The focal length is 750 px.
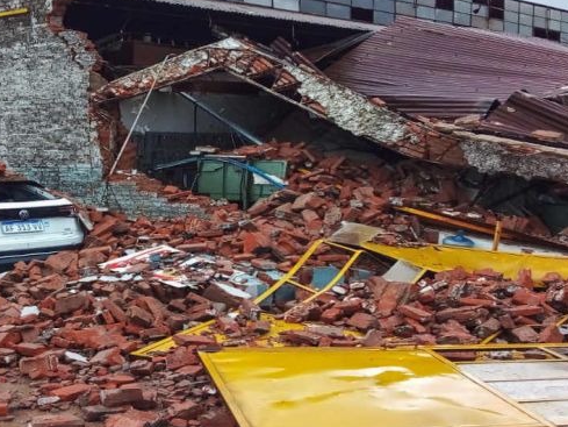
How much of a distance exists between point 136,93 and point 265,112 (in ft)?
8.89

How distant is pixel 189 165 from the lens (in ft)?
38.3

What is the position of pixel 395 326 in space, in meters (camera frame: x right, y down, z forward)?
(0.80, 0.82, 5.65)

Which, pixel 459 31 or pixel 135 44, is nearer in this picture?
pixel 135 44

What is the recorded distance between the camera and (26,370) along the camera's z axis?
16.6 ft

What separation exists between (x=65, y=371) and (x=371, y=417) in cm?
228

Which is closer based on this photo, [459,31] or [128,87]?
[128,87]

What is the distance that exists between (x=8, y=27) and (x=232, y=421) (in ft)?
29.1

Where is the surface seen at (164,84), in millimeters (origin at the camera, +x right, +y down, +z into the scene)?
(-1671, -1806, 10326)

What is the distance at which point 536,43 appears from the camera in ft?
56.8

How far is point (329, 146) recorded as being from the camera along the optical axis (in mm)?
10851

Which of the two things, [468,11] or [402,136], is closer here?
[402,136]

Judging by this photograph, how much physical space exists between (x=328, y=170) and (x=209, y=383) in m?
5.31

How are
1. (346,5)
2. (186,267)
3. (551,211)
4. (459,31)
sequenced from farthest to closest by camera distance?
(346,5) > (459,31) > (551,211) > (186,267)

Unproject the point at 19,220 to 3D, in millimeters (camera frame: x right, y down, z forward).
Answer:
(-2795, 79, 7675)

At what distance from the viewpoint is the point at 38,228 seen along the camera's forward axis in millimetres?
7870

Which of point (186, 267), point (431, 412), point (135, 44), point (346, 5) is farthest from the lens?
point (346, 5)

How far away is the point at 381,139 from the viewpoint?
934 cm

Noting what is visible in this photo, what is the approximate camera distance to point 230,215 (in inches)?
362

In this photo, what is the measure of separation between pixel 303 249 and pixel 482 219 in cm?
206

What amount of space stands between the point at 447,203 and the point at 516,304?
311 cm

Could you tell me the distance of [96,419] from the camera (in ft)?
14.2

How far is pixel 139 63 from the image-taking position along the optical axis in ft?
41.8
